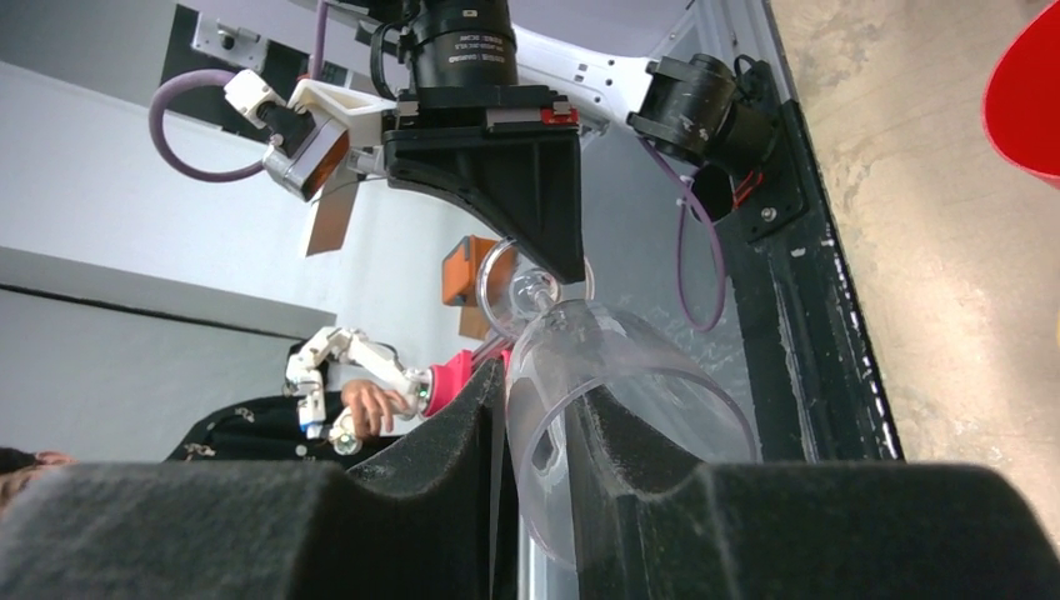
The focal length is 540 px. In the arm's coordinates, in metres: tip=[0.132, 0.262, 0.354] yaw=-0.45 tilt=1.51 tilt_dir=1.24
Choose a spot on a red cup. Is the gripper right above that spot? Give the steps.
Red cup: pixel (1021, 100)
Spot straight below the gripper: right of the image
Gap right in the image ≈ 0.084 m (measured in the arm's xy plane; from this camera angle, the point appears left of the landing spot)
Gap up in the image ≈ 0.126 m
Image right, in the arm's axes = (cos(yaw), sin(yaw)) = (cos(-0.45), sin(-0.45)) = (0.900, -0.435)
Image up, in the arm's axes = (-sin(yaw), cos(yaw)) = (0.435, 0.900)
Move = gap right · image right + gap up · image up = 0.084 · (0.900, -0.435) + 0.126 · (0.435, 0.900) = (0.130, 0.077) m
Target = tip + move = (0.132, 0.262) + (0.130, 0.077) = (0.262, 0.339) m
Length of the move = √(0.130² + 0.077²) = 0.151 m
Lined up (within 0.02 m)? 0.151 ≥ 0.02, so no
